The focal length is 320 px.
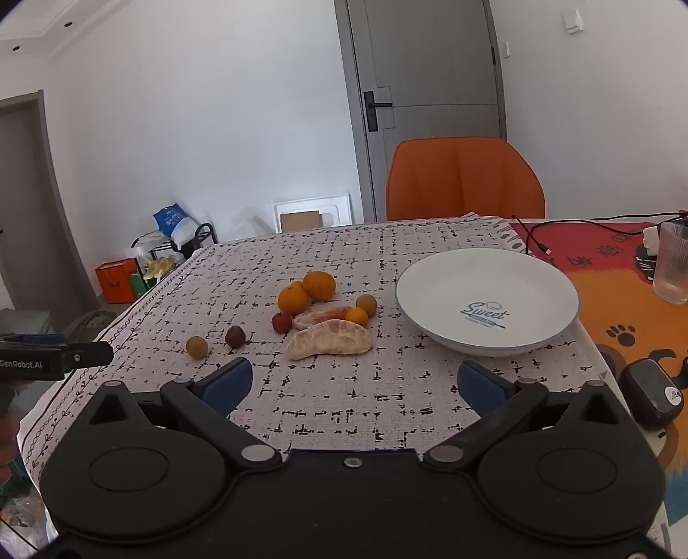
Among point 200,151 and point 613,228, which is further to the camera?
point 200,151

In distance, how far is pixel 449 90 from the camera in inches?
58.71

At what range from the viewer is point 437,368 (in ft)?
0.928

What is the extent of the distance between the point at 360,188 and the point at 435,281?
1.540m

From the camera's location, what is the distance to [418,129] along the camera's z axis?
1617 millimetres

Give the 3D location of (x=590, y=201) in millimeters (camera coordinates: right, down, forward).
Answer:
(847, -293, 893)

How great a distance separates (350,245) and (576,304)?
387 mm

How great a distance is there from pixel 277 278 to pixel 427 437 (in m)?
0.338

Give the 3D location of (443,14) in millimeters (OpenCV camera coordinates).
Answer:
(500, -1503, 1264)

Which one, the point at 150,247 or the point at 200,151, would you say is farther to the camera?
the point at 150,247

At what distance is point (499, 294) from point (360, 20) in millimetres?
1758

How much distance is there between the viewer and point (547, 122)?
1074 mm

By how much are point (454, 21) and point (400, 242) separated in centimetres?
164.7

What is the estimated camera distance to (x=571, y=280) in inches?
15.19

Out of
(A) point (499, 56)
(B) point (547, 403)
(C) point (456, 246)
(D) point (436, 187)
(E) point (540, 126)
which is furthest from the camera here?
(A) point (499, 56)

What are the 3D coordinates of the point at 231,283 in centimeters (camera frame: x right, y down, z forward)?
(-19.8, -0.1, 49.9)

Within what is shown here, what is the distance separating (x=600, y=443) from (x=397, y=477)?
45 mm

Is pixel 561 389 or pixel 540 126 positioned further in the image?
pixel 540 126

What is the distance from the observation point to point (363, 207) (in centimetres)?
185.7

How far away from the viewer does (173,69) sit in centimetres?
147.6

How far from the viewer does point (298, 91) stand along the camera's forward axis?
1566mm

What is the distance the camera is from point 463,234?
54.6 cm

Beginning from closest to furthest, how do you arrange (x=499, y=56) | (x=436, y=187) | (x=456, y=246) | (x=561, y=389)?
(x=561, y=389)
(x=456, y=246)
(x=436, y=187)
(x=499, y=56)
